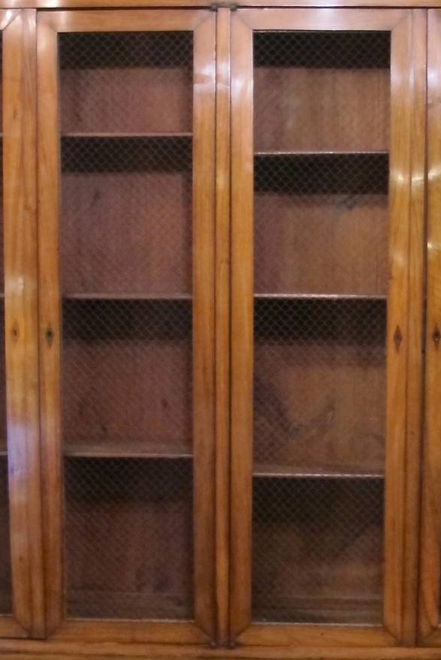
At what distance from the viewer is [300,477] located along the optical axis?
2530 mm

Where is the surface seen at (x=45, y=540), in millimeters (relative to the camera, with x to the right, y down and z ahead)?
(-432, 521, 2478)

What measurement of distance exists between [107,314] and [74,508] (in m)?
0.50

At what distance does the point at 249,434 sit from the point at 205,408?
0.12 m

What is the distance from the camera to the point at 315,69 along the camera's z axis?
2593mm

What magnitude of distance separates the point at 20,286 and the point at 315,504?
910 mm

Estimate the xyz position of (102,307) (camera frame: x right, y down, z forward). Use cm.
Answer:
(-30, -5, 258)

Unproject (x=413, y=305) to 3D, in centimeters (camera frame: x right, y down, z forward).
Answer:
(46, -5, 244)

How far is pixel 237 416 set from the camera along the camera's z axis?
2456 mm

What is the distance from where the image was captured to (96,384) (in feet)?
8.68

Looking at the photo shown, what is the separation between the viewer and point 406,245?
2438 mm

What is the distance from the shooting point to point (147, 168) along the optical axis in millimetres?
2605

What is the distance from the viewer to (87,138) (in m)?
2.57

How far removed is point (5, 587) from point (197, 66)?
4.55 ft

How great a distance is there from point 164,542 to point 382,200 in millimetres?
1025

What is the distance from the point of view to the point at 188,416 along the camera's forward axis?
8.60 ft

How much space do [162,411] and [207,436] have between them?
22cm

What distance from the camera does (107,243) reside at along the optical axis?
2636 mm
